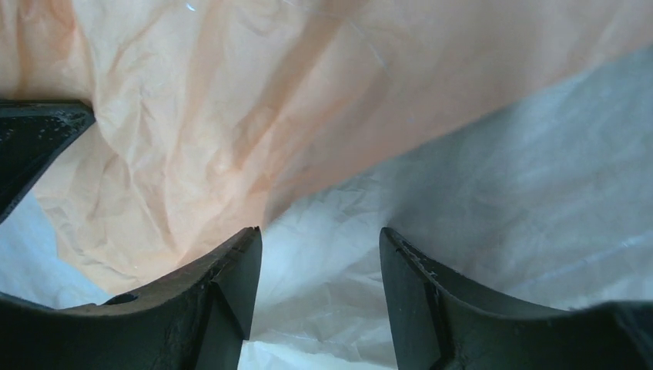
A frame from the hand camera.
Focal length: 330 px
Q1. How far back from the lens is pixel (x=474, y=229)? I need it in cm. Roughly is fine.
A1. 12 centimetres from the camera.

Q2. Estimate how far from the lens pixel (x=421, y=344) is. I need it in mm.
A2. Somewhere near 84 millimetres.

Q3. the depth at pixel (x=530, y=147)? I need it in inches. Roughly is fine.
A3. About 4 inches from the camera.

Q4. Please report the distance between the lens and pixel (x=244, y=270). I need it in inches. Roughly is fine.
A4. Looks like 5 inches.

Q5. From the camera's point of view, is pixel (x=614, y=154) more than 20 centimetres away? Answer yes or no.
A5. No.

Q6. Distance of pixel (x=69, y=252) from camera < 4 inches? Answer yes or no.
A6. No.

